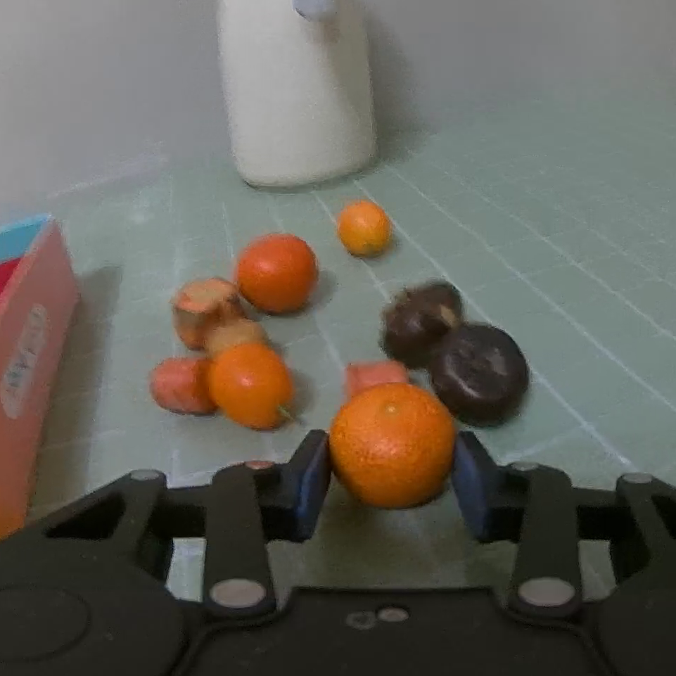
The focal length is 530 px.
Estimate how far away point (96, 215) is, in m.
0.435
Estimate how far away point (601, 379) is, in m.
0.206
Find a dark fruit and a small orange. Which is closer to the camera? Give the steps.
Dark fruit: at (479, 370), depth ≈ 18.5 cm
Small orange: at (393, 437), depth ≈ 13.0 cm
Depths: 13.0 < 18.5
Closer to the camera: small orange
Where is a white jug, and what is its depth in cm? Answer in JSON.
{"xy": [280, 138], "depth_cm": 40.2}
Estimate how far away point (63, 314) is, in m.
0.256
